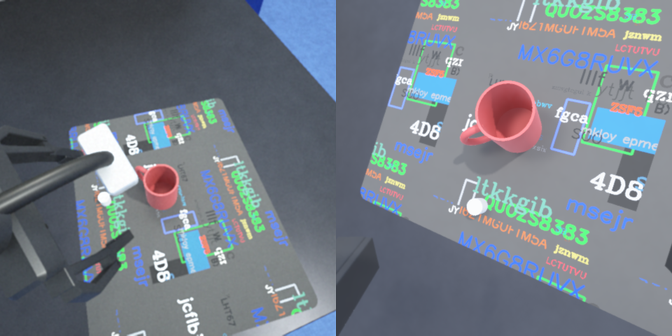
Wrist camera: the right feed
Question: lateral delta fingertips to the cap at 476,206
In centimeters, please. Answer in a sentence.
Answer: For the fingers to line up with the cap at 476,206, the hand should shift 2.8 centimeters left.

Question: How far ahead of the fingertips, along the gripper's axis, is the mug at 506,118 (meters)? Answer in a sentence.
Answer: The forward offset of the mug at 506,118 from the gripper's fingertips along the approach axis is 0.275 meters.

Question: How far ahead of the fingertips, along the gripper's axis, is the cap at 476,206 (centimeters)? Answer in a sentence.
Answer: The along-axis distance from the fingertips to the cap at 476,206 works out to 21.2 centimeters.

